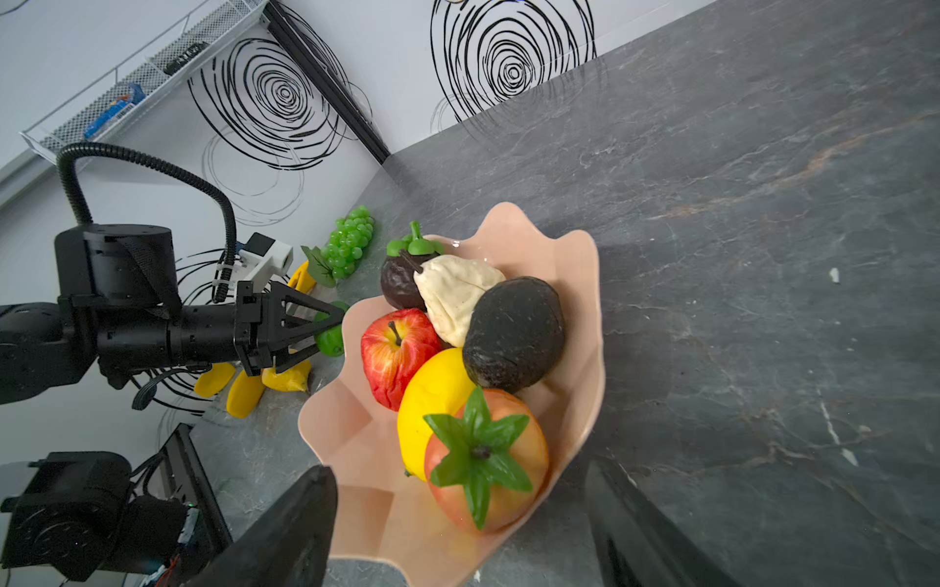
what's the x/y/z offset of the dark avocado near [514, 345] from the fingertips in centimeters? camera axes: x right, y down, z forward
3.0, -2.4, 7.7

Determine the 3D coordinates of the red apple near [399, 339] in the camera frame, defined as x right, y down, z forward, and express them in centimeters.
-4.5, 3.4, 24.9

